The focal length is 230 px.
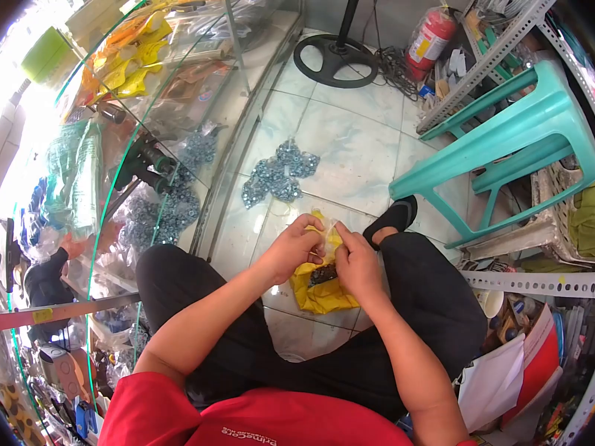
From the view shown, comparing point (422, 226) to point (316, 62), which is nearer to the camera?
point (422, 226)

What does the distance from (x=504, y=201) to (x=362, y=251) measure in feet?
3.500

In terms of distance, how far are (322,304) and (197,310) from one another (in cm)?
40.8

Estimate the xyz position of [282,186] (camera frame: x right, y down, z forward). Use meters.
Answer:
(-0.051, -0.120, 0.749)

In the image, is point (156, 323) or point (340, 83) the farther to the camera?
point (340, 83)

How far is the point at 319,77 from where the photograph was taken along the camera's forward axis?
2.805 ft

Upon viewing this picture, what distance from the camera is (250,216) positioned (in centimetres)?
76.1

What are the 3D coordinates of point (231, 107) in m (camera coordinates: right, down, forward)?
(-0.216, -0.380, 0.660)

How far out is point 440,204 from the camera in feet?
2.062

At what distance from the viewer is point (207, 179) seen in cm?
60.9

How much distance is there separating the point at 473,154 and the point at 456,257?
521mm

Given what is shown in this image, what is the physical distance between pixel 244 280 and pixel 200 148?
0.442 m

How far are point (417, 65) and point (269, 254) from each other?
3.726 ft

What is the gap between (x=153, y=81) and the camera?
27.7cm

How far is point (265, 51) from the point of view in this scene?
718 millimetres

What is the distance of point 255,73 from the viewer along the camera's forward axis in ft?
2.232

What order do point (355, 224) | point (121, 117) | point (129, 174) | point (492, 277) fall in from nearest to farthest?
point (121, 117) → point (492, 277) → point (129, 174) → point (355, 224)

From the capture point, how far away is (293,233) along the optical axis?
0.374 metres

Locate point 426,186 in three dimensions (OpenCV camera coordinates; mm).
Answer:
(398, -114, 620)

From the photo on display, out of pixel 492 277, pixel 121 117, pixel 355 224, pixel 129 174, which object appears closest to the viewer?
pixel 121 117

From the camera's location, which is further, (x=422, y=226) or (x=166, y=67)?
(x=422, y=226)

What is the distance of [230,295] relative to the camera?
322mm

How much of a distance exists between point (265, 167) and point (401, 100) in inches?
28.21
